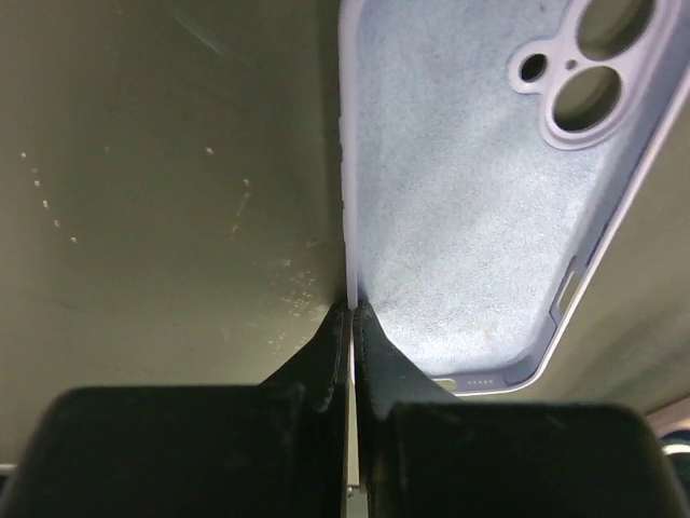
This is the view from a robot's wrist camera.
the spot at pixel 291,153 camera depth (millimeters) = 107
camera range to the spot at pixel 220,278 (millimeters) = 133
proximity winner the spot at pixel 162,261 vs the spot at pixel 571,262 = spot at pixel 162,261
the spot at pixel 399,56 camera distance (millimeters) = 97
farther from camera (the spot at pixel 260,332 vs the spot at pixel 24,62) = spot at pixel 260,332
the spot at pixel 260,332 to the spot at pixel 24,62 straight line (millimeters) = 101
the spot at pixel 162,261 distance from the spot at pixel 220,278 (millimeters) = 18
